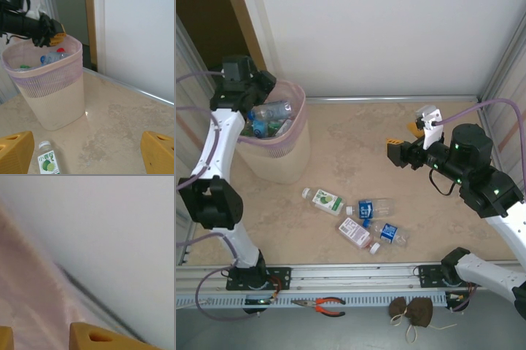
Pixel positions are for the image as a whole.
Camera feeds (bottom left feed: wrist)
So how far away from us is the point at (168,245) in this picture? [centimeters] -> ~53.7 centimeters.
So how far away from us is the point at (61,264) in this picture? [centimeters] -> ~65.9 centimeters.
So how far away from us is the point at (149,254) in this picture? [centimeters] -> ~56.7 centimeters.
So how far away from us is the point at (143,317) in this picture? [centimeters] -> ~77.7 centimeters.
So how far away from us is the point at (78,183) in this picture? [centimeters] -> ~45.7 centimeters.
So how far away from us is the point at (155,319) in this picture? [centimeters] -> ~77.4 centimeters.
